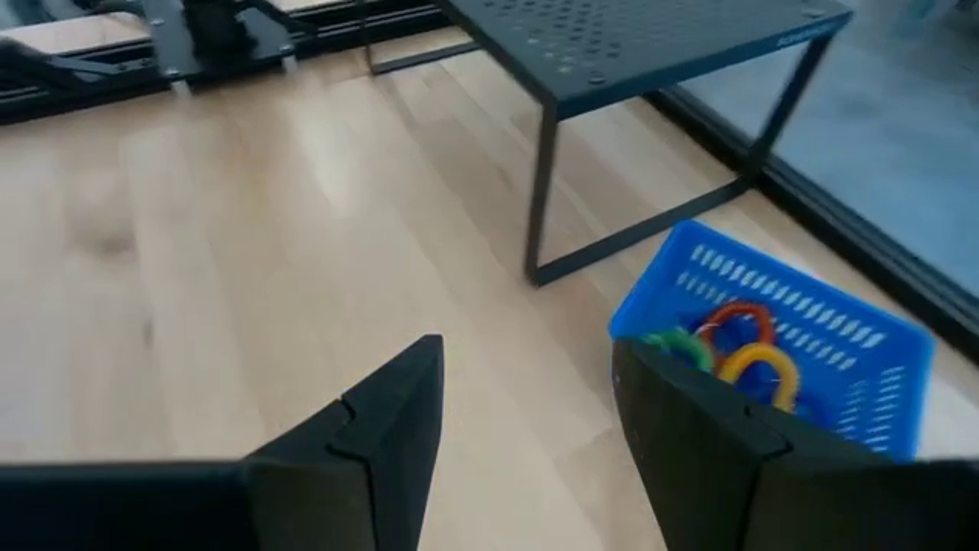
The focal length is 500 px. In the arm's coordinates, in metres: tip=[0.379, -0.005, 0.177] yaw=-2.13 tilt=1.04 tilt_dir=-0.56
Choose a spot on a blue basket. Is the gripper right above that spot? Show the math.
Blue basket: pixel (773, 345)
Spot straight below the gripper: (502, 540)
Offset right in the image ≈ 0.165 m
Offset up in the image ≈ 0.102 m
Image right, in the arm's axes = (cos(yaw), sin(yaw)) = (cos(-2.13), sin(-2.13)) = (-0.531, -0.848)
Image up, in the arm's axes = (-sin(yaw), cos(yaw)) = (0.848, -0.531)
Move = offset right * image right + offset up * image up = 0.165 * (-0.531, -0.848) + 0.102 * (0.848, -0.531) = (-0.001, -0.194) m
Goal = tip + move = (0.379, -0.005) + (-0.001, -0.194) = (0.378, -0.199) m
Length of the move = sqrt((-0.001)^2 + (-0.194)^2) = 0.194 m
Lined up (within 0.02 m)? 0.194 >= 0.02, so no
